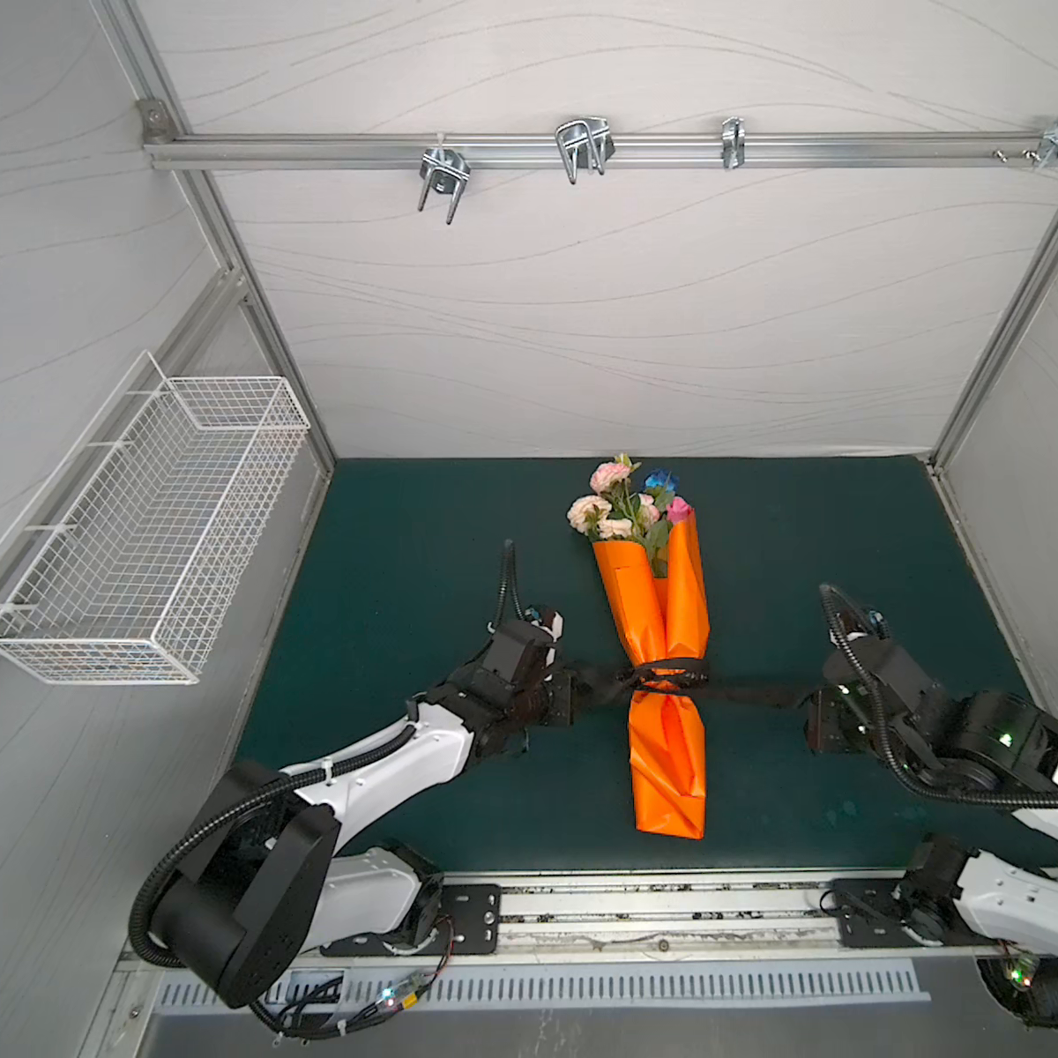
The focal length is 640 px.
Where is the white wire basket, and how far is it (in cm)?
(130, 562), 69.6 cm
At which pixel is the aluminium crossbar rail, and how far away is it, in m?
(164, 151), 0.787 m
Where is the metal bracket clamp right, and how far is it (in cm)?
(1054, 142), 78.3 cm
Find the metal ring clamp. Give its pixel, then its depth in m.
(733, 152), 0.798 m
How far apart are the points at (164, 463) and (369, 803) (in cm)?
52.5
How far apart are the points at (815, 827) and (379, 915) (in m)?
0.527
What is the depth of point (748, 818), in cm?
82.6
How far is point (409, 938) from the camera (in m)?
0.664
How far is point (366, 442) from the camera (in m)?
1.230
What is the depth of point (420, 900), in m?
0.655
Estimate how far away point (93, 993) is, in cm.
70.6
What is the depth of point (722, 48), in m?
0.755
